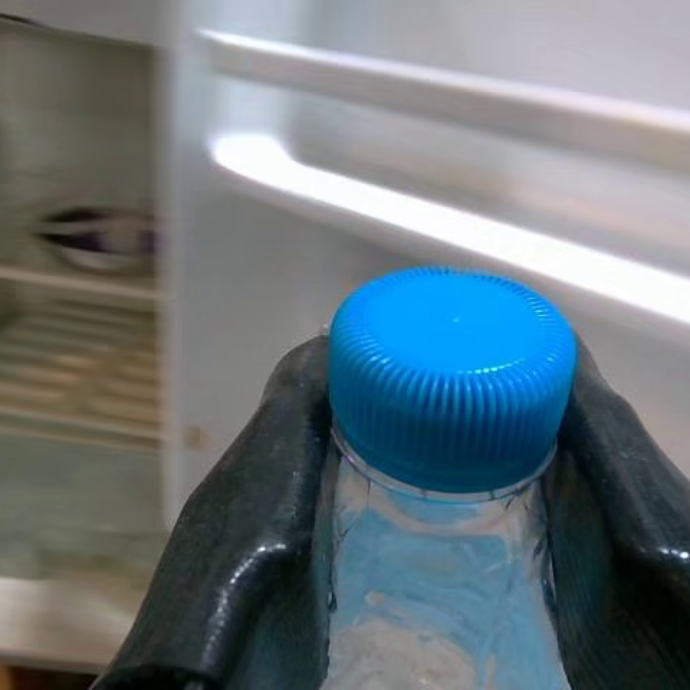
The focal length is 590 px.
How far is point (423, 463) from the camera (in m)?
0.066
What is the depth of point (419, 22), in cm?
22.2
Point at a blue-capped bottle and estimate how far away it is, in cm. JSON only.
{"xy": [452, 362], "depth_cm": 6.4}
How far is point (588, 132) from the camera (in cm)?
15.3
